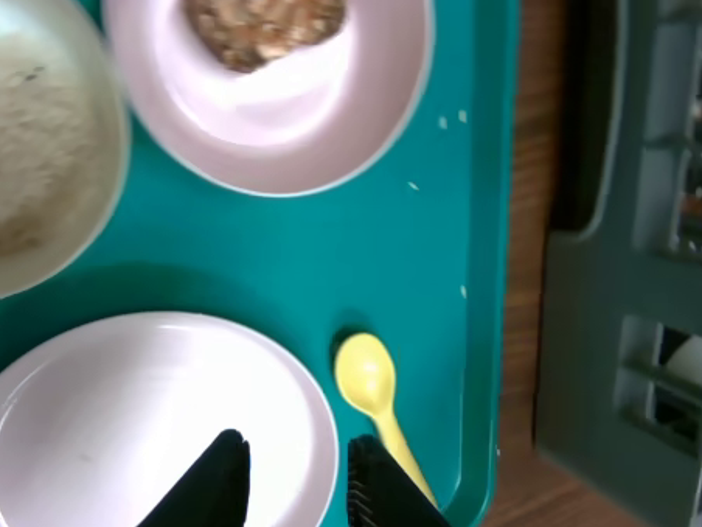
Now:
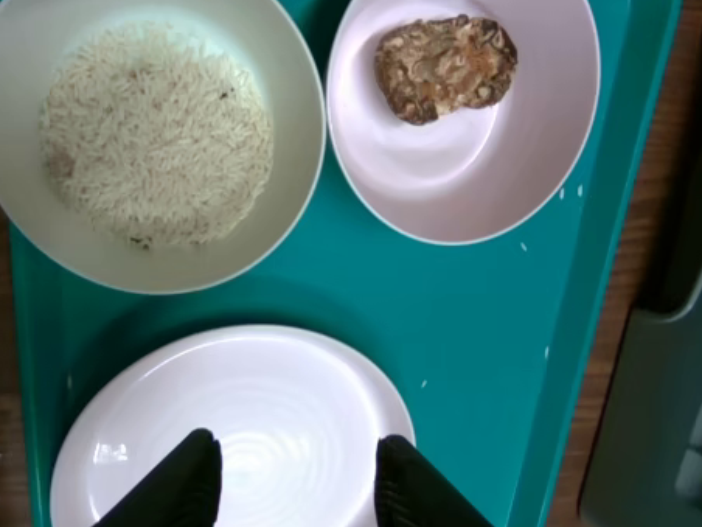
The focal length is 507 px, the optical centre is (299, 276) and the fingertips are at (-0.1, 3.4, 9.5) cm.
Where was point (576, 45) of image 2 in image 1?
out of view
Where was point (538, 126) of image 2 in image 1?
[385, 51]
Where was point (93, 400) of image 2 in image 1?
out of view
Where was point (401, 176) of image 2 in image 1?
[257, 133]
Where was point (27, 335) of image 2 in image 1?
out of view
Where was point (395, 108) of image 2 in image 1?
[219, 58]
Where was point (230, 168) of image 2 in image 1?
[53, 155]
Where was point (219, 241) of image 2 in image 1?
[56, 234]
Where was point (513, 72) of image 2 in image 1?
out of view
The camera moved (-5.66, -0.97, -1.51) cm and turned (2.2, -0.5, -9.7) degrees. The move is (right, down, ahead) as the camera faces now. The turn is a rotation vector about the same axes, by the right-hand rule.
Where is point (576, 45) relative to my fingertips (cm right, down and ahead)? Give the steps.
Same point in image 1: out of view, so can't triangulate
Depth by eye: about 20.6 cm
Right of the camera: about 11.4 cm
Down from the camera: about -9.5 cm
From the fingertips = (right, down, depth) - fingertips = (11.4, -9.5, 20.6) - (-0.1, 3.4, 9.5) = (11.5, -12.9, 11.1) cm
Would the fingertips close on that exact spot? no
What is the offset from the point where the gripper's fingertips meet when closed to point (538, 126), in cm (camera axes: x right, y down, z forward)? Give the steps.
Same point in image 1: (385, 51)
Lens distortion: small
With the camera's turn undone = (385, 51) rotated by (-2.2, 0.5, 9.7) degrees = (423, 91)
Parallax in x = 423 - 538 = -115 px
Pixels from centre = 423 - 299 = 124 px
Depth = (focal length * move right - pixels from centre * move ahead) / parallax = (507 * (-5.66) - 124 * (-1.51)) / (-115) = (-2869.62 - (-187.24)) / (-115) = -2682.38 / (-115) = 23.3 cm
Right of the camera: about 11.1 cm
Down from the camera: about -7.0 cm
From the fingertips = (right, down, depth) - fingertips = (11.1, -7.0, 23.3) - (-0.1, 3.4, 9.5) = (11.2, -10.4, 13.8) cm
Would the fingertips close on that exact spot? no
